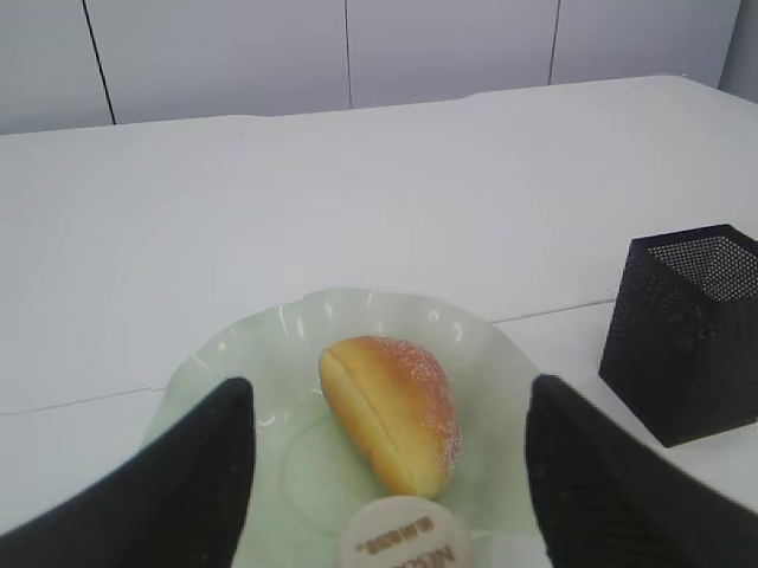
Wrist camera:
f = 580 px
Q1. What about the white cap at pixel x=396, y=531, within 2 centimeters of the jaw tips?
A1. no

